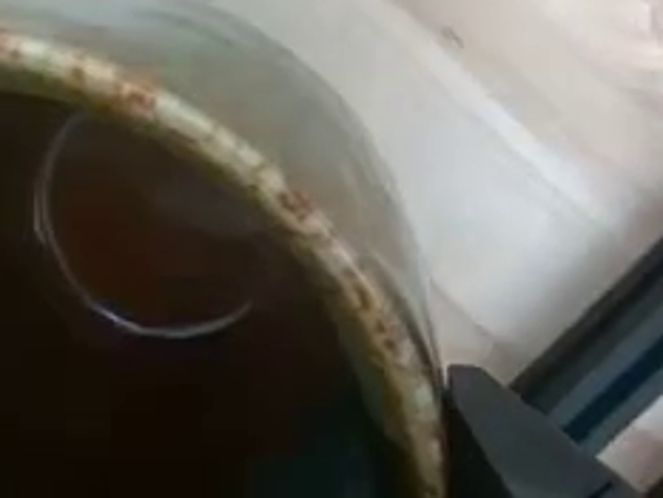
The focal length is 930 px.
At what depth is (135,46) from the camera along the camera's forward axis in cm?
9.3

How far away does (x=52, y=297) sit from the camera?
0.187 meters

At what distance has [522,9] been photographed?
216mm

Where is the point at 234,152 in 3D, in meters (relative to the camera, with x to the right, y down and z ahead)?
(-0.009, -0.009, 0.083)

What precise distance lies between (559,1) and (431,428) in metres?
0.157

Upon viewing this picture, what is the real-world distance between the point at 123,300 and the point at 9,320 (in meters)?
0.026

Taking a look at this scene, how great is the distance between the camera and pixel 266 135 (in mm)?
90

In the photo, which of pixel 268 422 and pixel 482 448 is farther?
pixel 268 422

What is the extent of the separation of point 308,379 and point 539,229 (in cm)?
8.4

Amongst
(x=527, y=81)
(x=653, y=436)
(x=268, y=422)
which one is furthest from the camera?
(x=653, y=436)

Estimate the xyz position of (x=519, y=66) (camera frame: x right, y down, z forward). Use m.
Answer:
(0.044, -0.043, 0.220)

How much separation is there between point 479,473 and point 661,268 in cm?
16.9

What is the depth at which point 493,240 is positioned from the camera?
0.769 feet

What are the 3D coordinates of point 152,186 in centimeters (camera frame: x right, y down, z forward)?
(-3.6, -1.3, 18.6)

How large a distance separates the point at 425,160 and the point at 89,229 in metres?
0.083

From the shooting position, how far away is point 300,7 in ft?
0.685

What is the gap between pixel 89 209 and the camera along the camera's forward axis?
0.611 feet

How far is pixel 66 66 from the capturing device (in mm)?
82

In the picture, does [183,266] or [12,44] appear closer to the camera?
[12,44]

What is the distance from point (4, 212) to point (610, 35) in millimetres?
144

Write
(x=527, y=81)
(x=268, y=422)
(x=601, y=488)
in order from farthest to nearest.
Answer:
1. (x=527, y=81)
2. (x=268, y=422)
3. (x=601, y=488)

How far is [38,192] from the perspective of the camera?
0.182 m
